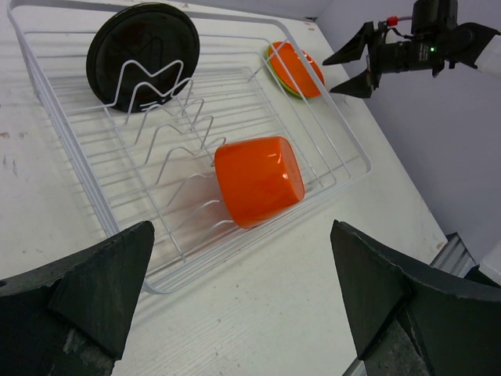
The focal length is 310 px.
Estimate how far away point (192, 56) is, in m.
0.410
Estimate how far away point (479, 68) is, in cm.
50.4
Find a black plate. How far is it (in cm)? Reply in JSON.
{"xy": [153, 34], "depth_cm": 35.5}
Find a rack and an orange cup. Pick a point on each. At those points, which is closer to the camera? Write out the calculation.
Rack: pixel (143, 164), depth ≈ 40.2 cm
Orange cup: pixel (258, 174), depth ≈ 34.2 cm
Compare the depths: 34.2 < 40.2
Closer: orange cup
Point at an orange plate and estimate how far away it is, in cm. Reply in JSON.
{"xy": [287, 54], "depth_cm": 69.7}
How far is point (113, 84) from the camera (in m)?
0.365
